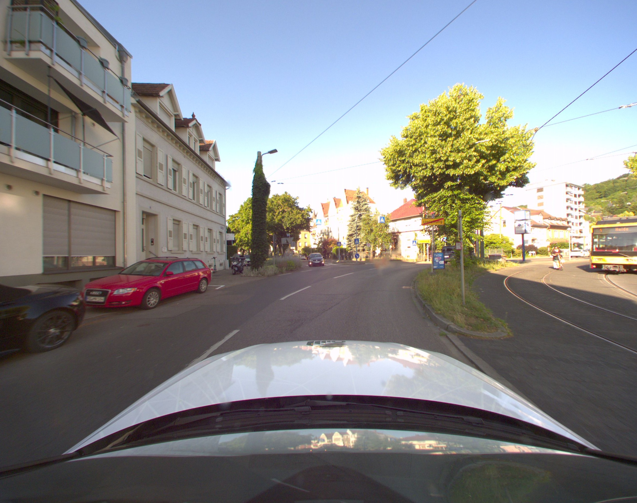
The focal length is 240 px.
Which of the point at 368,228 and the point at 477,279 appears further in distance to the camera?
the point at 368,228

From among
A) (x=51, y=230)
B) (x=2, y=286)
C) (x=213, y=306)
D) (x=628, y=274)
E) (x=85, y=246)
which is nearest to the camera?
(x=2, y=286)

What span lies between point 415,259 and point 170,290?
3255 cm

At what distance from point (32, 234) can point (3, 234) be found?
65cm

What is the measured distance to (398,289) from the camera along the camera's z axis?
8809 millimetres

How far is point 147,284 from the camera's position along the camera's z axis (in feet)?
23.0

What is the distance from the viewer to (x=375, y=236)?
127ft

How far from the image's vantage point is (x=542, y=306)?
638 cm

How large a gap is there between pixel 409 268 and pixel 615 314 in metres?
12.3

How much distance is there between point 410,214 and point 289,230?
2045 centimetres

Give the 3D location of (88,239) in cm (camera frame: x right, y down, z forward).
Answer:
(-871, -37, 886)

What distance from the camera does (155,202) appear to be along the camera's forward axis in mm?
12557

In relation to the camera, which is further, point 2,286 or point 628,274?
point 628,274

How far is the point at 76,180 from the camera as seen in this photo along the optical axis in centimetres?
723

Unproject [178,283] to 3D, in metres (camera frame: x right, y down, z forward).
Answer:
(-5.03, 1.13, 8.28)

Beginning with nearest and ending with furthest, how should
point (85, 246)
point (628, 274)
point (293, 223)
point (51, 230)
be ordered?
point (51, 230)
point (85, 246)
point (628, 274)
point (293, 223)

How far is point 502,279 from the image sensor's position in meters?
12.0

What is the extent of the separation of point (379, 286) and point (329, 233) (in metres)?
65.8

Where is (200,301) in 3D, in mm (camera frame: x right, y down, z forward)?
(-3887, 1598, 7548)

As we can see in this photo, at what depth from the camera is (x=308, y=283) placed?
10806 millimetres

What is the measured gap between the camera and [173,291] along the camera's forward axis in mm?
8125

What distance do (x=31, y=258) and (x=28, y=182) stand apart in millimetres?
2134

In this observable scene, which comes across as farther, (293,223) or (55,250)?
(293,223)
